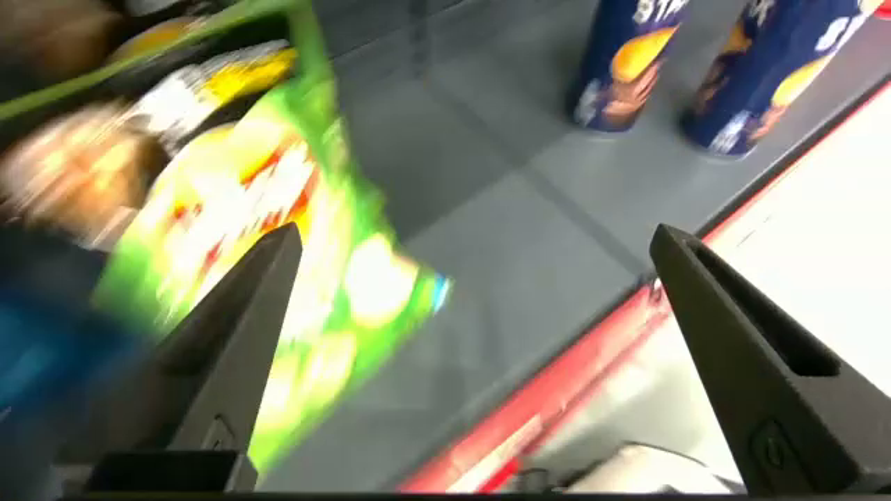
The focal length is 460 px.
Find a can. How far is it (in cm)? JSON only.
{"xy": [635, 25], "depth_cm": 33.1}
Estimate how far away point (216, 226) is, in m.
0.239
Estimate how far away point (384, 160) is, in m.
0.421
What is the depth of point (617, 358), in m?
0.341
